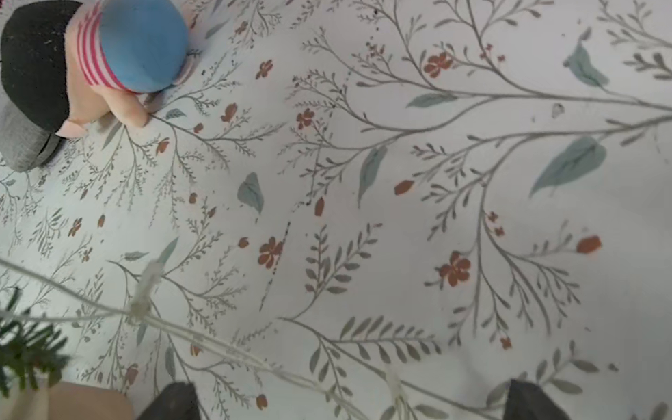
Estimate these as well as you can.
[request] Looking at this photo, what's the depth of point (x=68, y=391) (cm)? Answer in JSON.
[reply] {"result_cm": 25.6}
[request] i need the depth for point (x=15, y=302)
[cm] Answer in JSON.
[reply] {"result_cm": 41.5}
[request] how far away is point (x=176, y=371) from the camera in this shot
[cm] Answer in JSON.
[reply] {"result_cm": 26.8}
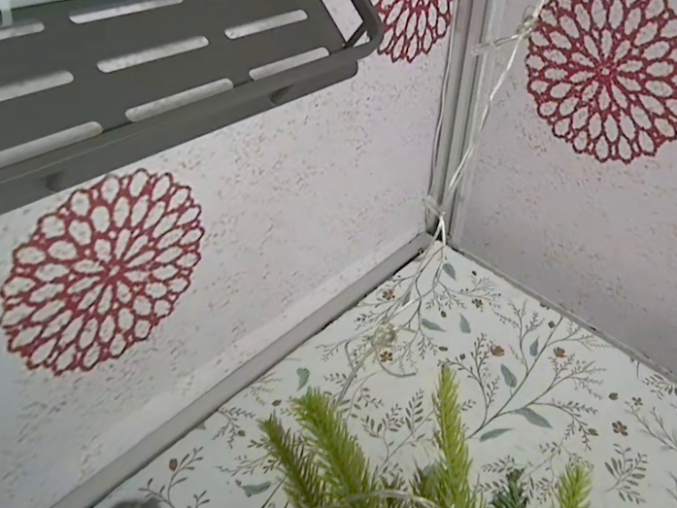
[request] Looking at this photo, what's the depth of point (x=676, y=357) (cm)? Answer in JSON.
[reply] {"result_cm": 78.7}
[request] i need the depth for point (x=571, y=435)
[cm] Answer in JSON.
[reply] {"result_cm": 64.2}
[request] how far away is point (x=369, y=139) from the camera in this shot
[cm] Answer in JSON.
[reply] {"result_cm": 72.3}
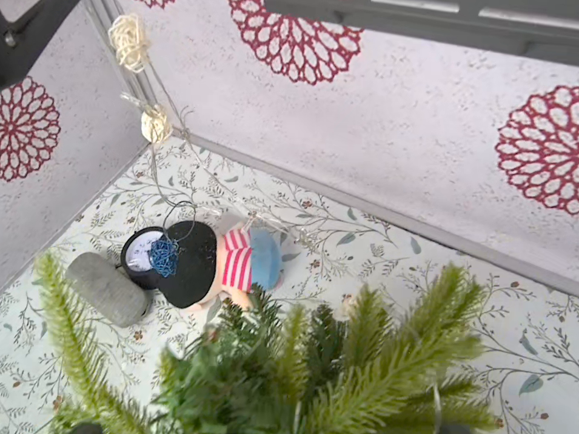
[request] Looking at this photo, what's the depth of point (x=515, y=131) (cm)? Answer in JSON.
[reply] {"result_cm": 48.7}
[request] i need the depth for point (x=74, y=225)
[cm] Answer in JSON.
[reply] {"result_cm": 73.2}
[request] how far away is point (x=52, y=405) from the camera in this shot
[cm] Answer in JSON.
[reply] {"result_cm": 54.0}
